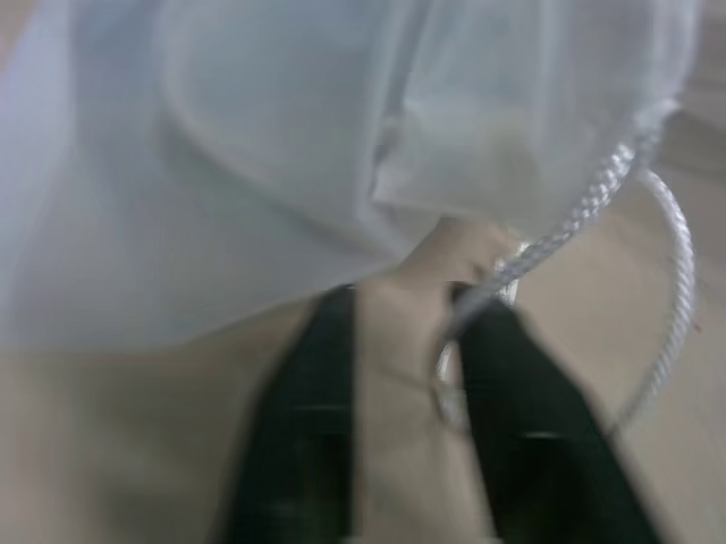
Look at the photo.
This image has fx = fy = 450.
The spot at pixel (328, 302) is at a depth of 9 centimetres.
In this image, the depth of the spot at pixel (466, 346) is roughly 8 centimetres.
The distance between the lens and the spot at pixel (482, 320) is 8 centimetres.
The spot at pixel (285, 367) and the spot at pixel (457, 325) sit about 3 centimetres from each other.
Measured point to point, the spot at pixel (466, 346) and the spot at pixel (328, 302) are 3 centimetres apart.
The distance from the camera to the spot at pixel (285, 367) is 7 centimetres.
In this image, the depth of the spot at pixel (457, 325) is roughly 8 centimetres.
